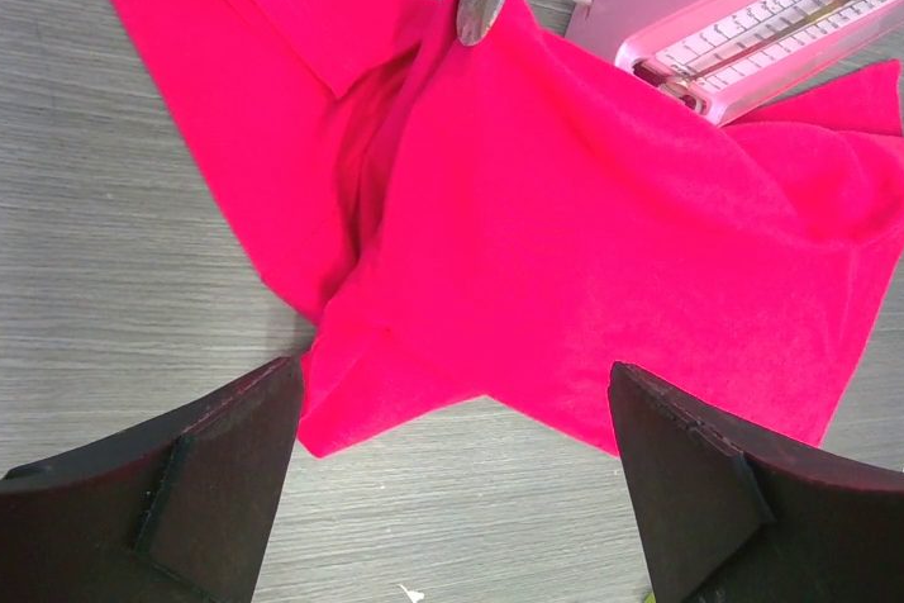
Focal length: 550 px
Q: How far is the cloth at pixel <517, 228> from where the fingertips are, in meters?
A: 0.166 m
